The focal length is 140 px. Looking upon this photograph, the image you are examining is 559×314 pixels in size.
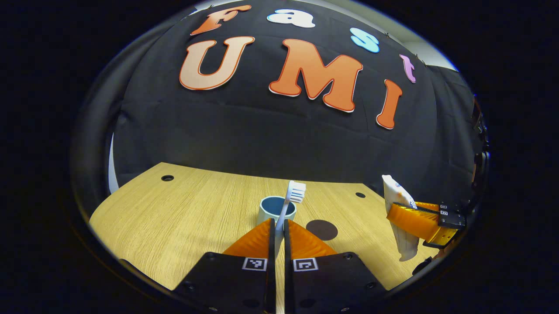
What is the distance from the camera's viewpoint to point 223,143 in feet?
1.781

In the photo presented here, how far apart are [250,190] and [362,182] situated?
676mm

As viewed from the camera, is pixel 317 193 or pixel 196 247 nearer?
pixel 196 247

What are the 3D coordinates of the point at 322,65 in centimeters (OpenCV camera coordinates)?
(18.1, -45.2, 44.0)

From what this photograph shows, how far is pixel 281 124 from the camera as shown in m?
0.541

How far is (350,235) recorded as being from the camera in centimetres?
31.1

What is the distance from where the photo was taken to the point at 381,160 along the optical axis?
2.282 feet

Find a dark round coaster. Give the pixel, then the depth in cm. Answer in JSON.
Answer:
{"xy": [322, 229], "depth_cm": 33.5}

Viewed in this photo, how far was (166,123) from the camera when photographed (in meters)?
0.455

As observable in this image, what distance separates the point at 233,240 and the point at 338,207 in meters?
0.380

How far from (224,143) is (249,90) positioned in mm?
262

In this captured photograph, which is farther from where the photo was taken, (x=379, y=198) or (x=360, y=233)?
(x=379, y=198)

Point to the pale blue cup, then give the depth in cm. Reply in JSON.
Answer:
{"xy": [273, 210], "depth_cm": 32.8}

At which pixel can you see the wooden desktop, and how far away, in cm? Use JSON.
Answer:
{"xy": [183, 209], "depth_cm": 30.3}

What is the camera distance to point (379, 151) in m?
0.661

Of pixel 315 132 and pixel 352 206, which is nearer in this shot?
pixel 352 206

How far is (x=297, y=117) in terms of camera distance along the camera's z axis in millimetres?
537

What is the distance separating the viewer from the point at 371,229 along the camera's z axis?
1.070 ft

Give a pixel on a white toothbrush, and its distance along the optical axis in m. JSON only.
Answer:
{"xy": [291, 197], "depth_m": 0.140}

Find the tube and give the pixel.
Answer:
(406,245)

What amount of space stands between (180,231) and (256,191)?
0.316 meters

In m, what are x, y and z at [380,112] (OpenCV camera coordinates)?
(0.523, -0.280, 0.546)
